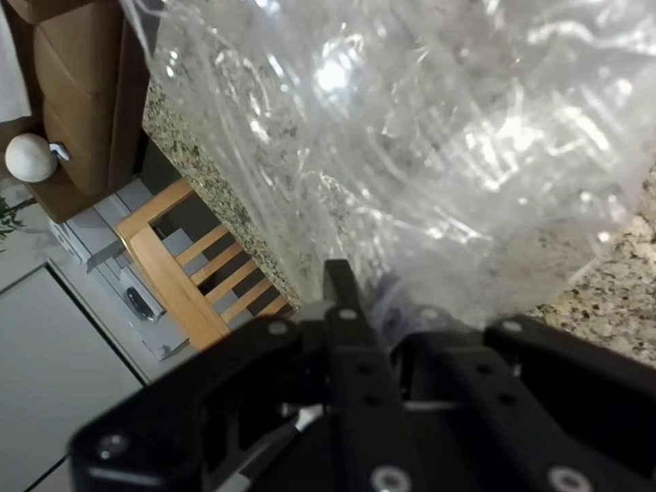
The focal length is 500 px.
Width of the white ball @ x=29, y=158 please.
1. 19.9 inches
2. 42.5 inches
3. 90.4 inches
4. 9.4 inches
4.
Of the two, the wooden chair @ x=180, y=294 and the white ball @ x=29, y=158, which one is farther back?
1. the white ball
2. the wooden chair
1.
